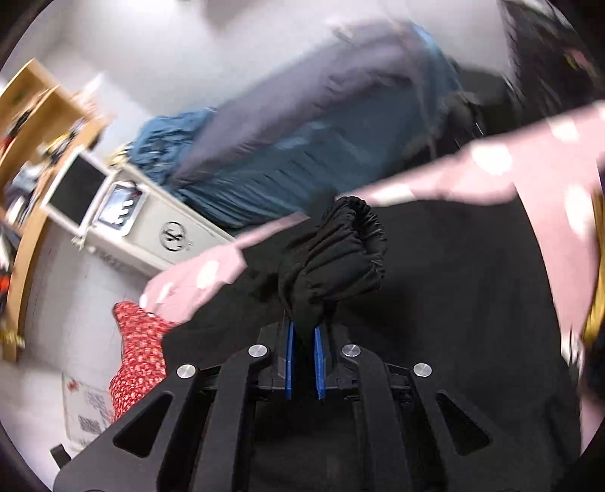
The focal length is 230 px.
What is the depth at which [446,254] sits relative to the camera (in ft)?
0.736

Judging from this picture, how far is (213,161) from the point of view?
1.085 m

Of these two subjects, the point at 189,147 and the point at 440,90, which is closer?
the point at 440,90

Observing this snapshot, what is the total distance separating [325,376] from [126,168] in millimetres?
1153

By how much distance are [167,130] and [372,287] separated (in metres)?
1.654

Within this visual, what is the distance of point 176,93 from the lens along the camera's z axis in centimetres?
150.9

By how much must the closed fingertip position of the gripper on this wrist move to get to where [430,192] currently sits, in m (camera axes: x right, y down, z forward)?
(0.194, -0.118, 0.177)

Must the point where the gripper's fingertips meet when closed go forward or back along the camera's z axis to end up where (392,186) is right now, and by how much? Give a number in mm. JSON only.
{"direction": "forward", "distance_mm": 213}

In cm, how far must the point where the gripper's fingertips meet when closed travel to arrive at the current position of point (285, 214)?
131.0

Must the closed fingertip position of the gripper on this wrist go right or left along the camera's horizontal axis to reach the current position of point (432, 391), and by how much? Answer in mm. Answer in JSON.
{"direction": "right", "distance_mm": 41}

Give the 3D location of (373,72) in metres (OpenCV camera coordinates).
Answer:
(0.203, -0.488, 0.498)

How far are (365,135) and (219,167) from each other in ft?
2.512

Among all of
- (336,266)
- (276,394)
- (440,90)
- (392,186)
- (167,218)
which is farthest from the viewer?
(167,218)

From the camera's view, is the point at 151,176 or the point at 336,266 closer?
the point at 336,266

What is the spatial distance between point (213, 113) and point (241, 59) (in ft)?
1.583

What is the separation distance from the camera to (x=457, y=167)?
11.58 inches

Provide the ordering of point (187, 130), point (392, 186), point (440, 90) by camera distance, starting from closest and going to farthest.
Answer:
point (392, 186) → point (440, 90) → point (187, 130)

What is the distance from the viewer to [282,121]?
756 mm

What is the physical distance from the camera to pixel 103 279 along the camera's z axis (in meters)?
1.086

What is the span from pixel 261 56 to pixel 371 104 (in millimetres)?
1078

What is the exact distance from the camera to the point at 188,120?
4.332 ft

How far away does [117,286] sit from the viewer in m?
1.175

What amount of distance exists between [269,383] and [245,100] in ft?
4.752

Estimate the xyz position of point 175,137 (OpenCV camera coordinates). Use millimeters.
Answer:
(-854, -728, 1274)

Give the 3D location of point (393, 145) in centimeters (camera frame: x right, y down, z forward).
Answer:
(33.0, -36.5, 73.9)

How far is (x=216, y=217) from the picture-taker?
163.7cm

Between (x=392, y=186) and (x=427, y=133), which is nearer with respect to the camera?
(x=392, y=186)
